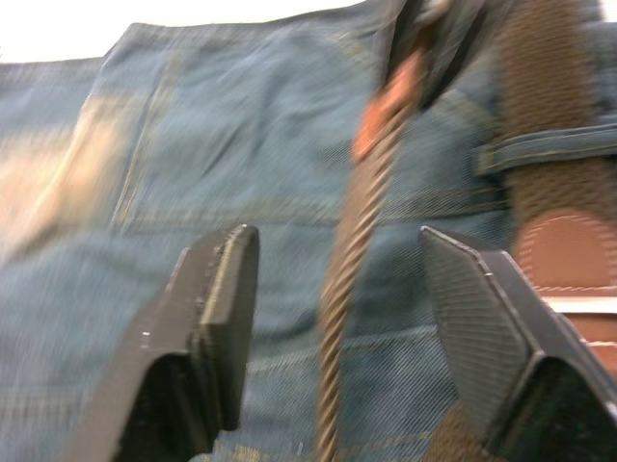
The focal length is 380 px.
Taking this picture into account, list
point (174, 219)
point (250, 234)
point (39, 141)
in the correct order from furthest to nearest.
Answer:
1. point (39, 141)
2. point (174, 219)
3. point (250, 234)

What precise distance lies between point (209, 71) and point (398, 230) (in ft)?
0.57

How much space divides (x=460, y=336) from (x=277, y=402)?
3.42 inches

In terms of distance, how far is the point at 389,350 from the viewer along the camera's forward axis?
0.14 metres

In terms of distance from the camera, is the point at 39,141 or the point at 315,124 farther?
the point at 39,141

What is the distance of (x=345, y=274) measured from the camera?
0.262ft

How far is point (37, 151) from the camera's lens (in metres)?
0.26

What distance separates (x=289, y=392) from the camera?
0.461 ft

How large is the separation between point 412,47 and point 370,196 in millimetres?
43

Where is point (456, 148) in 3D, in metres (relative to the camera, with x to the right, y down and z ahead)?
(0.067, -0.036, 0.170)

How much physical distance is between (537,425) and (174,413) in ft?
0.18

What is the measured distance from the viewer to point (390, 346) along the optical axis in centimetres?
14.0

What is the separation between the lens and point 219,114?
23.0 cm

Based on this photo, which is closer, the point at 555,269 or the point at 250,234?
the point at 250,234

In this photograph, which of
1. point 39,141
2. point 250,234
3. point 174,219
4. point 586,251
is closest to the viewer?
point 250,234

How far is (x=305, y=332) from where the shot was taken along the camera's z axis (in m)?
0.15

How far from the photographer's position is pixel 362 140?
4.10 inches

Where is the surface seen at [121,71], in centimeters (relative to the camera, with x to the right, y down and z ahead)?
(-13.0, -11.0, 26.3)

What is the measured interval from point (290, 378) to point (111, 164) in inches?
6.71

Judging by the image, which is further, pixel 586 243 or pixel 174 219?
pixel 174 219

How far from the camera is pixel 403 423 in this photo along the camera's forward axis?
128mm

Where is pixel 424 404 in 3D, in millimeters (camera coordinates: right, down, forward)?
(40, 60, 128)

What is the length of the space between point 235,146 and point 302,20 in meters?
0.11
